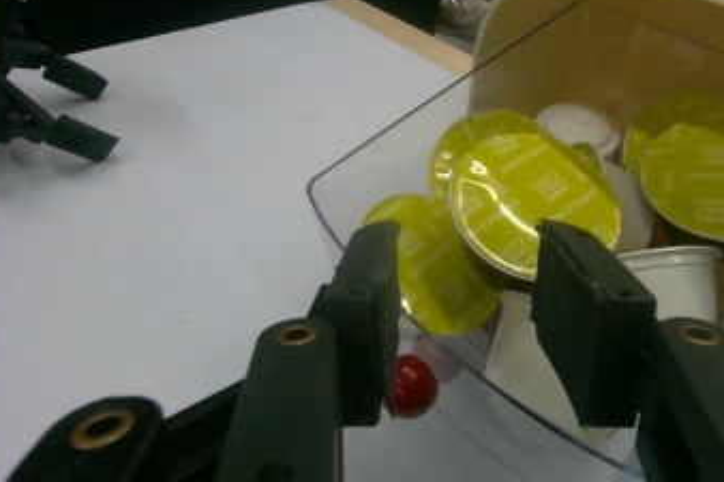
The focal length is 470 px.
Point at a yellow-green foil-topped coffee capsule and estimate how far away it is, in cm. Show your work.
Position in the image: (450, 294)
Edge pixels: (389, 199), (472, 329)
Apparent span = sqrt((472 - 389)^2 + (329 - 199)^2) = 154 px
Real span: about 5.2 cm
Distance = focal length * real span / apparent span = 470 * 5.2 / 154 = 15.9 cm
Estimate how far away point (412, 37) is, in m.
0.595
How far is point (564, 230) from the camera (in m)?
0.096
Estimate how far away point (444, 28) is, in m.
2.135
